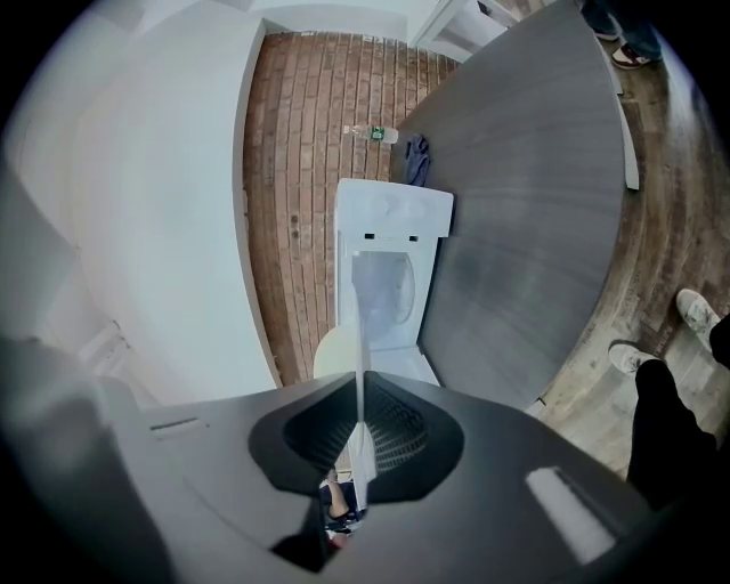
less depth (the point at (452, 187) vs the point at (494, 315))	The point at (494, 315)
point-to-point distance the point at (453, 358)–the point at (508, 345)	0.152m
depth to the point at (467, 189)	0.297m
